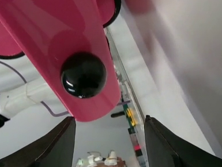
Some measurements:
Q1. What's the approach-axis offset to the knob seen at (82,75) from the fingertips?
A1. 1.3 cm

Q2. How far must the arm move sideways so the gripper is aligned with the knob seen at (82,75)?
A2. 1.6 cm to the left

